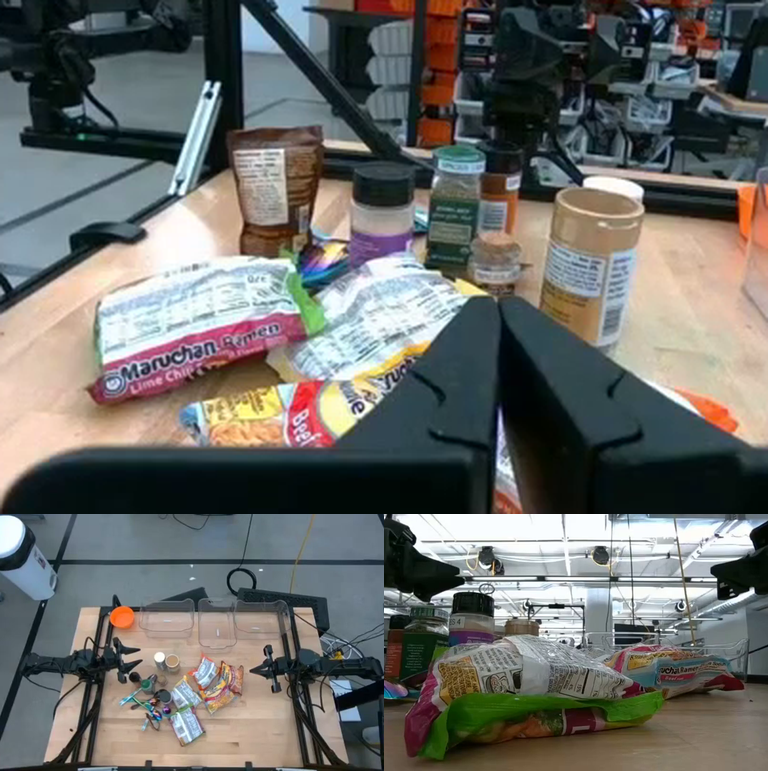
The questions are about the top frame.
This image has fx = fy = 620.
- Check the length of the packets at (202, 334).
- I make the packets at (202, 334) about 12.5 cm.
